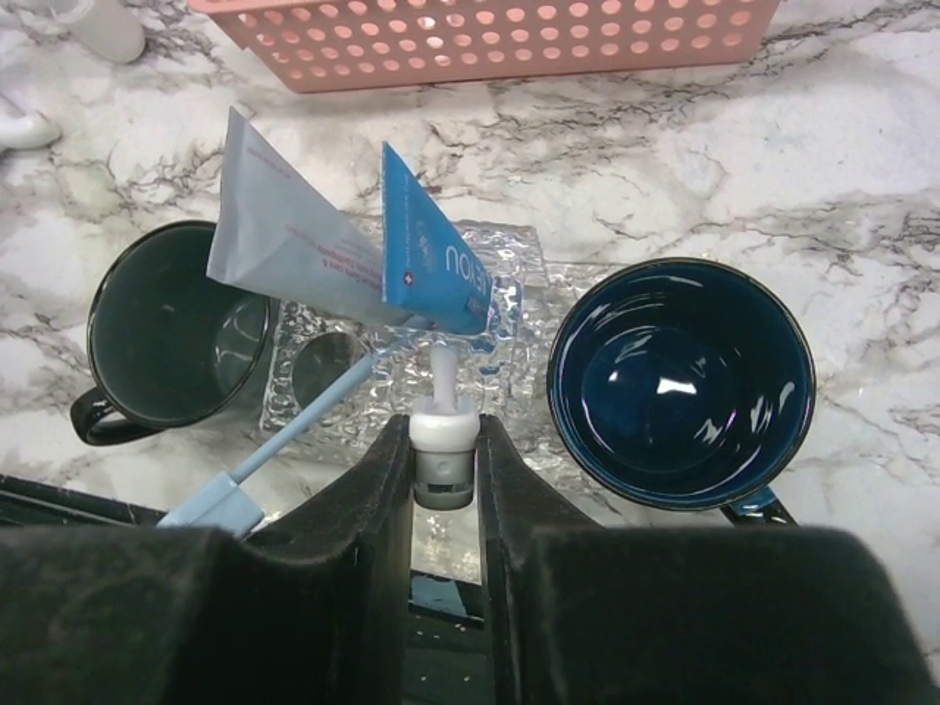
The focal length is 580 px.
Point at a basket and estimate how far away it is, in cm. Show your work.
Pixel: (485, 35)
Opposite edges: (241, 47), (758, 47)
Span in pixels = 758 - 241 = 517 px
Physical span ~ 27.0 cm
Distance from the camera = focal length * physical span / span in pixels = 580 * 27.0 / 517 = 30.3 cm
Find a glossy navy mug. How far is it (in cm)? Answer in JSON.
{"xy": [679, 385], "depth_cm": 27.7}
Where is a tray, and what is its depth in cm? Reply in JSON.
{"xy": [507, 250], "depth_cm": 22.4}
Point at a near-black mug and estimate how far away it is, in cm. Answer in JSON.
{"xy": [163, 331], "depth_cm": 28.5}
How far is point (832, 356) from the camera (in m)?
0.273
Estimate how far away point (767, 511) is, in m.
0.195
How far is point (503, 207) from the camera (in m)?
0.318
